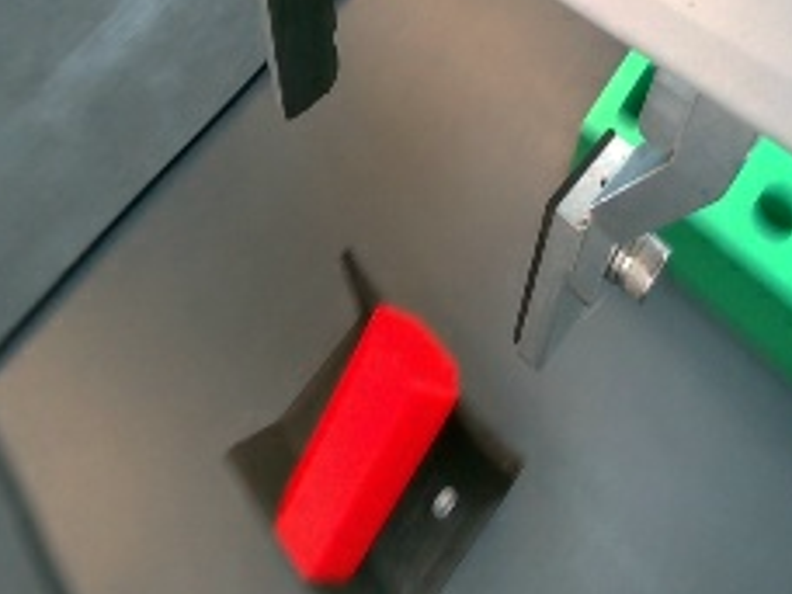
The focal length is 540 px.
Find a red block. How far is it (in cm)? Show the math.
Location: (397, 390)
Opposite edges: (317, 426), (410, 472)
Size in pixels = √((410 - 317)² + (472 - 426)²) = 104 px
Actual size ≈ 4.7 cm
Distance = focal length × actual size / size in pixels = 540 × 4.7 / 104 = 24.4 cm
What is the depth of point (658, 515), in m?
0.299
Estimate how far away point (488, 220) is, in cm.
36.0
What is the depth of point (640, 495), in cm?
30.3
